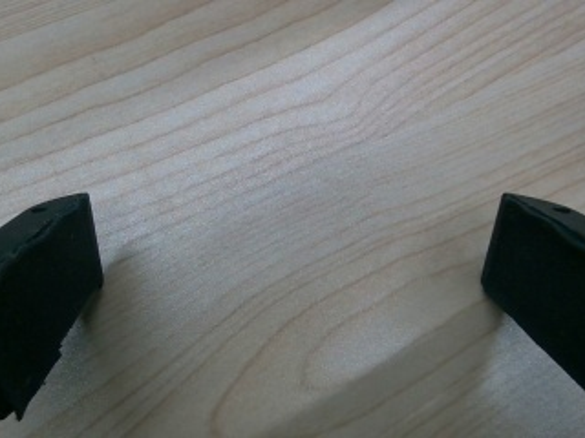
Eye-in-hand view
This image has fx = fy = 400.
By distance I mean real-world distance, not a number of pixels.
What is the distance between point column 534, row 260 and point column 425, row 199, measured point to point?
Around 3.3 cm

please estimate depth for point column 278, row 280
Around 9.3 cm

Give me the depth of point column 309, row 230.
Around 9.9 cm

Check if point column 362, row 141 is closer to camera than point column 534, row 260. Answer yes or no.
No

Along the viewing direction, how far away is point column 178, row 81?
Around 11.3 cm

